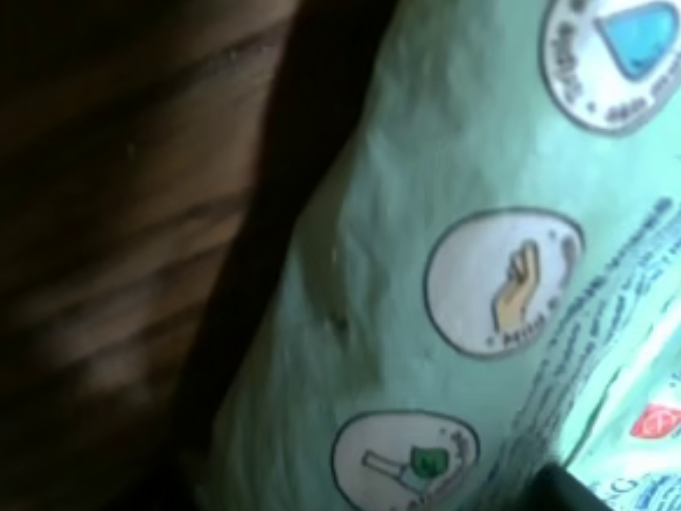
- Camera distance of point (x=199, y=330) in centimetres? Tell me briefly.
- About 8.6cm from the camera.
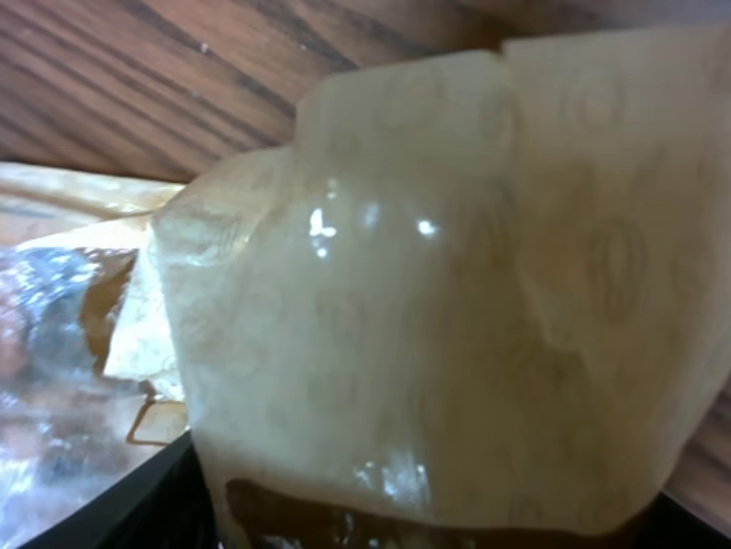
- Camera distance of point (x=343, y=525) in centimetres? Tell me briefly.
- About 6.9cm from the camera.
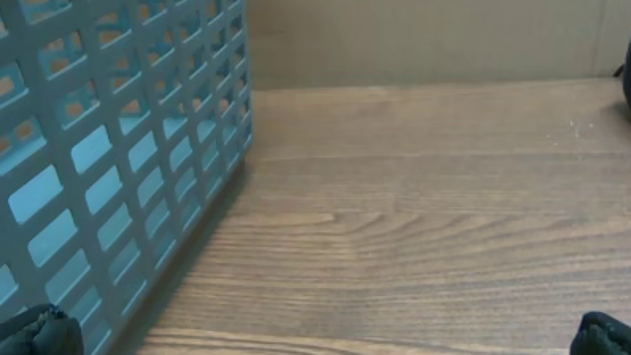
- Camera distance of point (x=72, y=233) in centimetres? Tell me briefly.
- About 22.9cm from the camera.
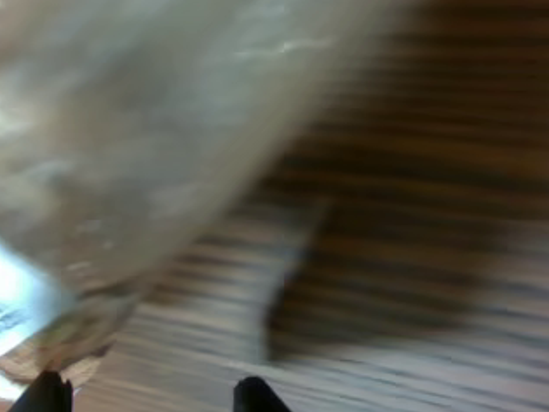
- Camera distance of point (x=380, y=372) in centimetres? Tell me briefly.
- About 10.1cm from the camera.
